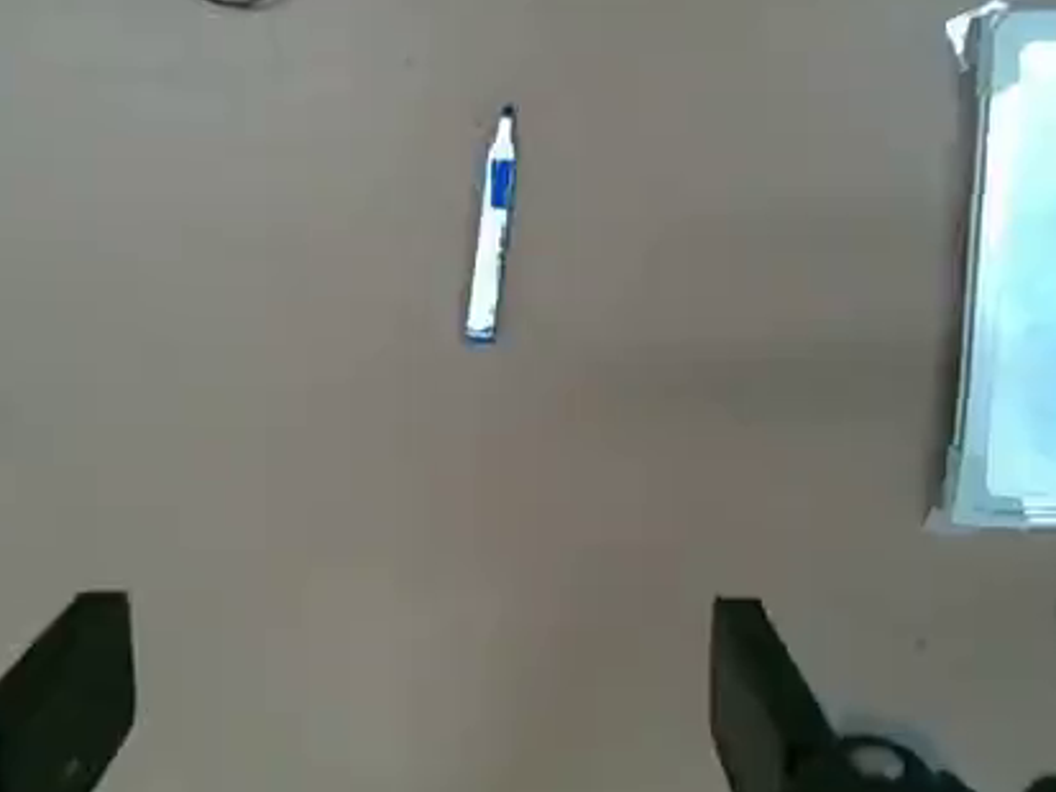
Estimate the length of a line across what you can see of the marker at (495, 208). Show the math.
True size ≈ 13.9 cm
Endpoints: (479, 343), (509, 105)
Size in pixels = √((509 − 479)² + (343 − 105)²) = 240 px
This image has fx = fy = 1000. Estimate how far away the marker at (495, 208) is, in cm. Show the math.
Depth = focal length × true size / size in pixels = 1000 × 13.9 / 240 = 57.9 cm
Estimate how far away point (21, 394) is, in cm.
60.3
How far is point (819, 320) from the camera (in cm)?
57.9
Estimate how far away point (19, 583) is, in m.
0.62
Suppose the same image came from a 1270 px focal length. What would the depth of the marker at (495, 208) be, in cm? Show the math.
Depth = focal length × true size / size in pixels = 1270 × 13.9 / 240 = 73.6 cm
